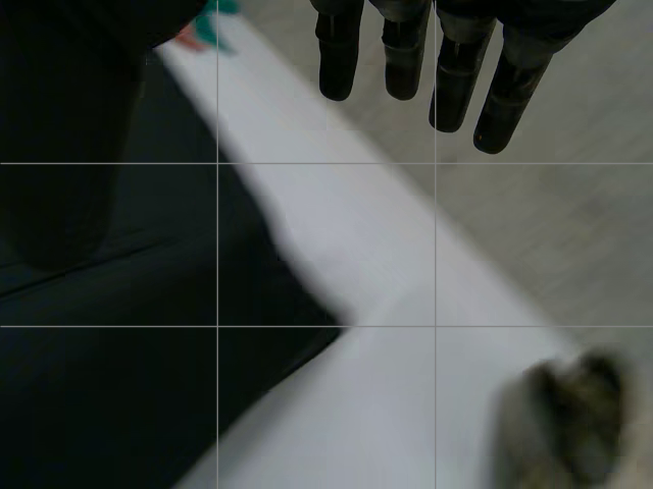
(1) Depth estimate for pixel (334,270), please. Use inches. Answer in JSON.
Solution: {"answer_in": 15}
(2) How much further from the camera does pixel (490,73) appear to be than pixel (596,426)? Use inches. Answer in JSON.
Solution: {"answer_in": 12}
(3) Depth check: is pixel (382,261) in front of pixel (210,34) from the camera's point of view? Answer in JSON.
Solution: {"answer": true}
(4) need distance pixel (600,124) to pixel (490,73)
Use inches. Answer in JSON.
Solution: {"answer_in": 6}
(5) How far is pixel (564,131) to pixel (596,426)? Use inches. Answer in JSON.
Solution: {"answer_in": 17}
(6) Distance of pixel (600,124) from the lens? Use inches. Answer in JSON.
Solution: {"answer_in": 20}
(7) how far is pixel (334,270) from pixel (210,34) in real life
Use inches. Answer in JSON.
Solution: {"answer_in": 17}
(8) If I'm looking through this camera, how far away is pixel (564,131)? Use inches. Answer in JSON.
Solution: {"answer_in": 21}
